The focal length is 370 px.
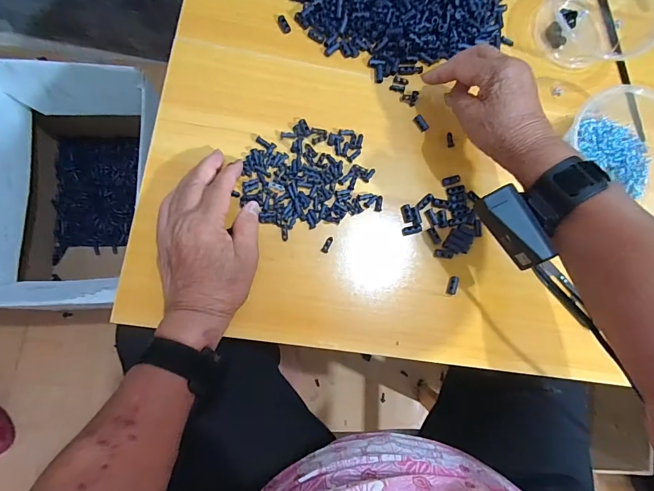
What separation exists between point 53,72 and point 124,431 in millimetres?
671

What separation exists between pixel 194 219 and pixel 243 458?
0.752 feet

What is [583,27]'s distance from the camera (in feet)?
1.515

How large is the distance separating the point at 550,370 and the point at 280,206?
0.326 metres

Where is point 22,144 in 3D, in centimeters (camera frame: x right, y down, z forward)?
(-55.0, -18.2, 67.5)

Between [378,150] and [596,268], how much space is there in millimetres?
226

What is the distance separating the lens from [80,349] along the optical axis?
82.1 cm

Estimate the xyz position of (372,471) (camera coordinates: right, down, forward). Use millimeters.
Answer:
(38, 187, 309)

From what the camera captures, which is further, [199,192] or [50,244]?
[50,244]

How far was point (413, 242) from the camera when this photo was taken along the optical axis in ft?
1.280

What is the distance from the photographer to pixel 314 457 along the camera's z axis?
0.354 meters

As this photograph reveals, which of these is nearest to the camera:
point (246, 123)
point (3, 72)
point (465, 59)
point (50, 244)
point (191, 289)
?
point (191, 289)

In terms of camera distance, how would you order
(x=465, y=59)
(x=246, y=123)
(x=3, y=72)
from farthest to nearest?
(x=3, y=72), (x=246, y=123), (x=465, y=59)

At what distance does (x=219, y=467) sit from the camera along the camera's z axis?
346 millimetres

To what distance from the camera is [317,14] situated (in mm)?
410

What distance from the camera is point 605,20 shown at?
1.516 ft

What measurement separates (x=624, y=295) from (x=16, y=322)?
0.979 m

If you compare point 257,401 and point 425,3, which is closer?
point 257,401

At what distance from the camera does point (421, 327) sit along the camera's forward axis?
37.8 centimetres

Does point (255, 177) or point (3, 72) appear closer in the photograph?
point (255, 177)

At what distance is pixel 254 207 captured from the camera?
0.358m

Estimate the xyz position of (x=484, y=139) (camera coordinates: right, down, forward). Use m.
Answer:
(0.144, -0.096, 0.339)

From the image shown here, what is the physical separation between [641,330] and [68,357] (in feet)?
3.182
